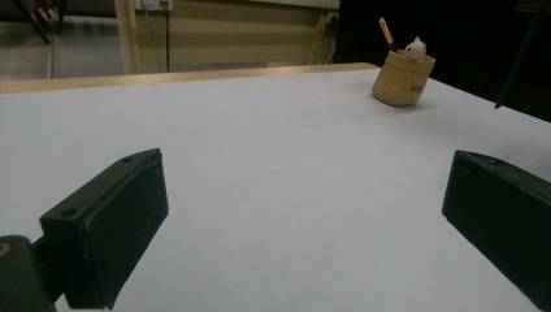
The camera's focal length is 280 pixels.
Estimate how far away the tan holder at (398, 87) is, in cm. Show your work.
Physical size ≈ 7.3 cm
Edges: (383, 68), (424, 87)
Size in the image = √((424 - 383)² + (87 - 68)²) = 45 px
Distance from the camera = focal length · physical size / size in the image = 280 · 7.3 / 45 = 45.4 cm
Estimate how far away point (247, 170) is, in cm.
26.2
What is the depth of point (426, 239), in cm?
22.0
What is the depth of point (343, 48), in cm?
152.6
